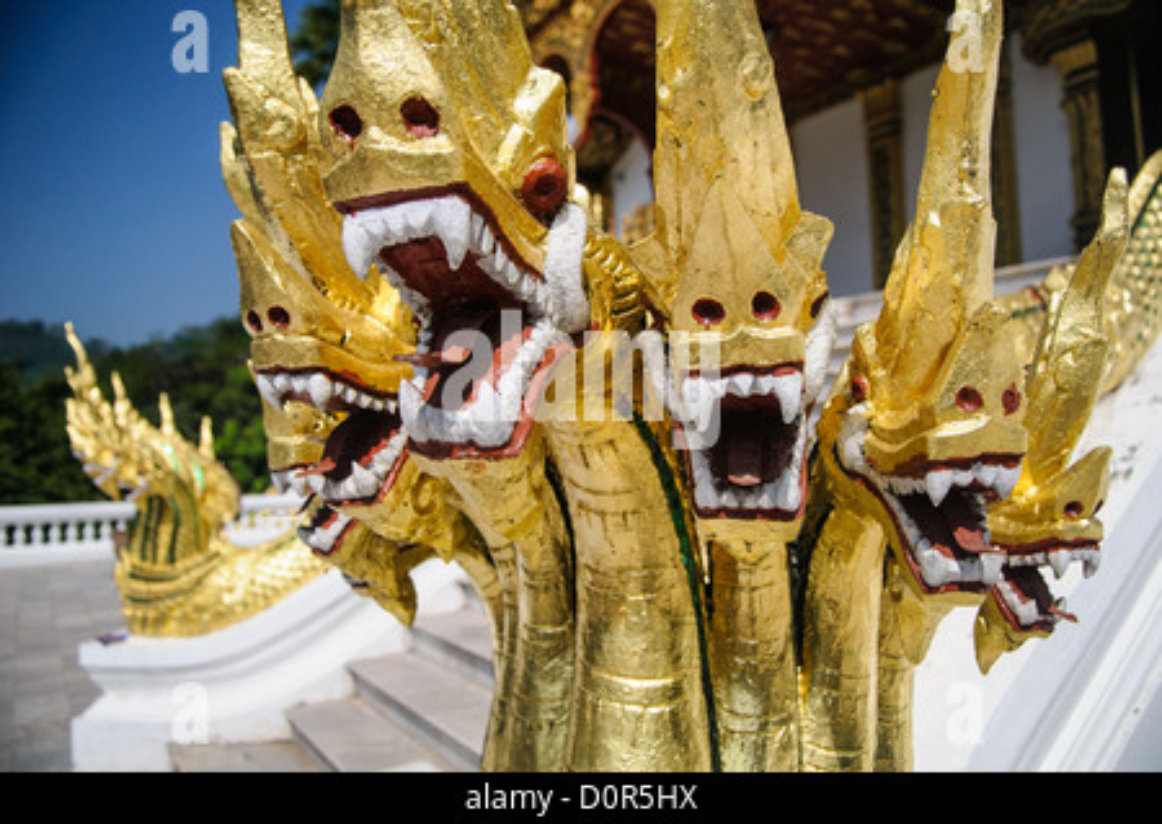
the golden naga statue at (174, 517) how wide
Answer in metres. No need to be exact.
roughly 0.5 m

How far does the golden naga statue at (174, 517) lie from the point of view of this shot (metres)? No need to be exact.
roughly 4.1 m

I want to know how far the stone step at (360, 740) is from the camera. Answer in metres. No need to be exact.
roughly 3.5 m

